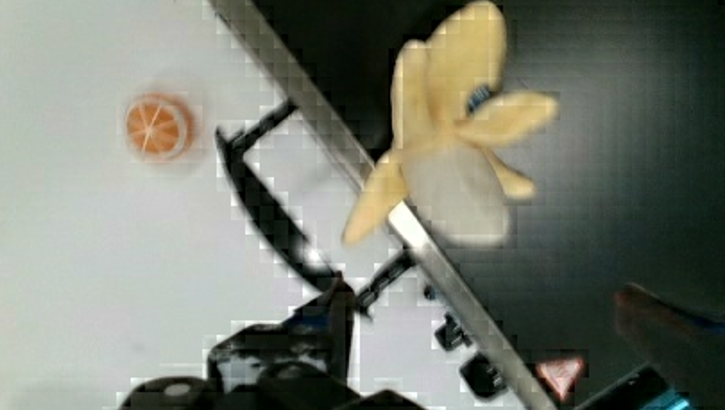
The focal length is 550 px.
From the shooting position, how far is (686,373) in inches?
5.15

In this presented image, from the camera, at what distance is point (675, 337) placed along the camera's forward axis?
135 millimetres

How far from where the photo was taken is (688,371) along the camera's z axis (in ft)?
0.427

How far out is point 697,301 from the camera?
1.361ft

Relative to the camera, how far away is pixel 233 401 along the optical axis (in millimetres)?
102

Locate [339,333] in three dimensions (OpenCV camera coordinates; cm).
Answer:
(-0.5, 2.9, 12.4)

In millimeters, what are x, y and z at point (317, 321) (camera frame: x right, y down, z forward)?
(-10, 27, 128)

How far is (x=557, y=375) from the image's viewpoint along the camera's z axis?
1.389ft

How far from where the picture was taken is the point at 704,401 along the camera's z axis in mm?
124

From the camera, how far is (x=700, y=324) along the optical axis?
0.421 ft

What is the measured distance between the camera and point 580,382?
1.384 feet
